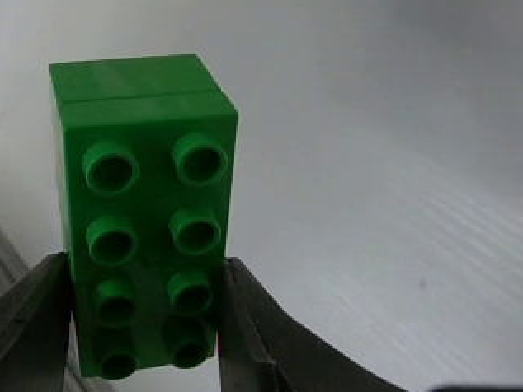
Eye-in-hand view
Operator: Tell me the distance from the camera to the dark green lego. (in cm) Roughly is fine.
Robot: 11 cm
Operator: How much is the width of the dark green lego (cm)? Roughly is fine.
Robot: 3 cm
Operator: Estimate the physical length of the dark green lego from the picture. (in cm) Roughly is fine.
Robot: 7 cm
